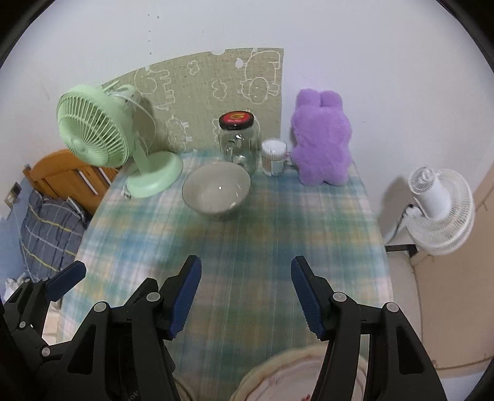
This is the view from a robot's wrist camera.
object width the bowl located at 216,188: 12.6 centimeters
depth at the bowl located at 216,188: 38.2 centimeters
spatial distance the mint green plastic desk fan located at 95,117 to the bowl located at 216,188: 27.7 centimeters
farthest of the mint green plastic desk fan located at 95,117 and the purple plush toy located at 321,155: the purple plush toy
